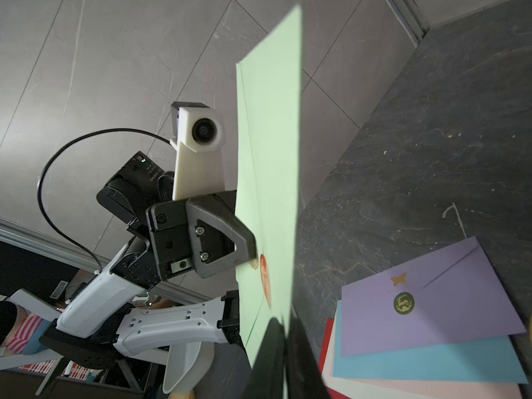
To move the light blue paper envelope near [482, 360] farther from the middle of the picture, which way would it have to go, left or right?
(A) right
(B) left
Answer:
(A) right
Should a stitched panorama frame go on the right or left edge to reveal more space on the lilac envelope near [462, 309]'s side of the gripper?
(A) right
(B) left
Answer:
(A) right
